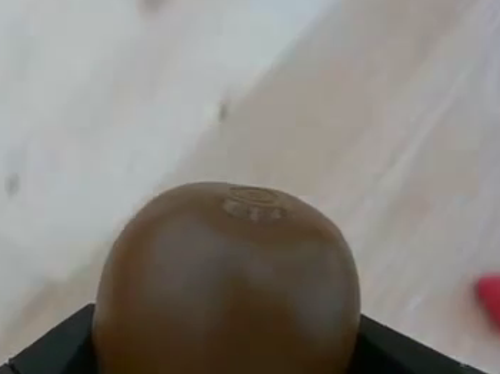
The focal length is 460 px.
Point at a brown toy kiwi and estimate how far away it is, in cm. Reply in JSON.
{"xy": [227, 319], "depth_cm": 7.5}
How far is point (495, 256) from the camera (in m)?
0.210
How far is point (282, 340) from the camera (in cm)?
7.6
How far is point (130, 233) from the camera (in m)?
0.086
